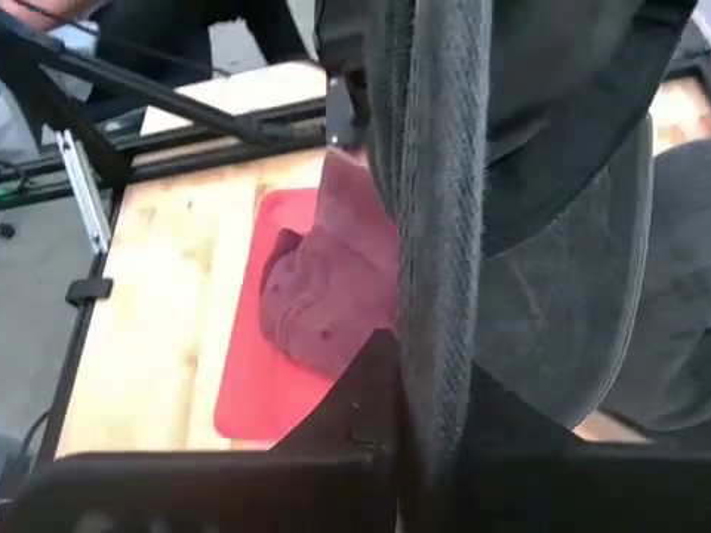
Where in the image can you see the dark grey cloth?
(439, 222)

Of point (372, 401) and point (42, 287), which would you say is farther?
point (42, 287)

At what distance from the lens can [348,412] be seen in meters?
0.067

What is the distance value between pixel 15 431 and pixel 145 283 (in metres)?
1.340

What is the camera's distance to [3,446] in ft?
2.991

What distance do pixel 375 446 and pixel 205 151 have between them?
652 millimetres

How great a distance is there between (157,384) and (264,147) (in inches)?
12.52

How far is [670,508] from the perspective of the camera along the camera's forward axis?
3.6cm

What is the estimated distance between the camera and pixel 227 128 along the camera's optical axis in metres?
0.588

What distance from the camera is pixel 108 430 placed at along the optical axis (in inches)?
19.23

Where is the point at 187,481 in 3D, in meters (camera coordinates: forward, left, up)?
(0.035, 0.012, -0.016)

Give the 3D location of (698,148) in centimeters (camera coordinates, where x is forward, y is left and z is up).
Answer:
(29.2, -21.0, 7.2)

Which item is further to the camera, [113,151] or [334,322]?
[113,151]

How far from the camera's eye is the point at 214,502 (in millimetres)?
36

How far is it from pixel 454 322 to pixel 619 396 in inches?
13.25

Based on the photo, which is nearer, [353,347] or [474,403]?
[474,403]

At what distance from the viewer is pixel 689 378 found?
31.0 centimetres

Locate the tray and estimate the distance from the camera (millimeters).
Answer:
[251,400], 470 millimeters

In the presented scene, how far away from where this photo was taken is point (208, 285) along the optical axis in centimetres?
55.3
